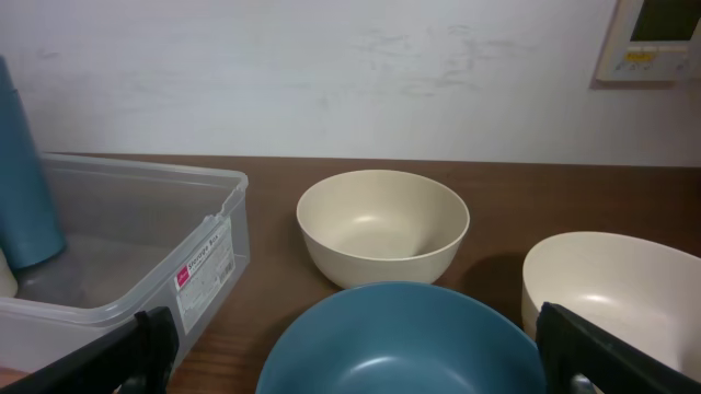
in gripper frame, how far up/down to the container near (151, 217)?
In the gripper's own frame, the vertical correction needed to align with the container near (151, 217) is 0.107 m down.

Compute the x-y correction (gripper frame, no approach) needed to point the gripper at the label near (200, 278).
Aligning the claw with the label near (200, 278) in the tool frame takes 0.112 m to the left and 0.098 m down.

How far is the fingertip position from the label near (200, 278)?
Something like 0.209 m.

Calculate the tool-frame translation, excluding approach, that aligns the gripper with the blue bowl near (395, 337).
Move 0.035 m to the right and 0.135 m down.

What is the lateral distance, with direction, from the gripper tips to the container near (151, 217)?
0.211 m to the left, approximately.

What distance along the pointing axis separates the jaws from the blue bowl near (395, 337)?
Estimated 0.125 m.

